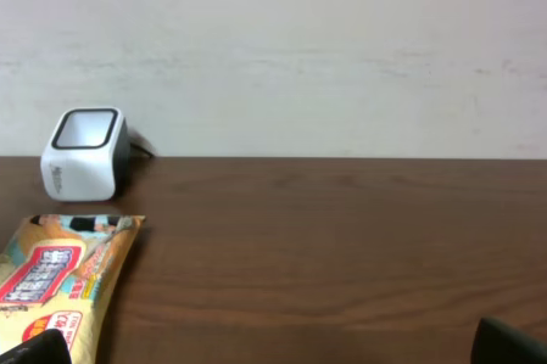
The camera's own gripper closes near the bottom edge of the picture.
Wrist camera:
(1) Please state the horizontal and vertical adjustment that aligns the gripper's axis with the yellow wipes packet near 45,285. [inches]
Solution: Shift 6.8 inches to the left and 4.1 inches down.
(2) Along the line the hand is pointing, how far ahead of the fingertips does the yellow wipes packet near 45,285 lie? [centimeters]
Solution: About 18.5 centimeters along the axis.
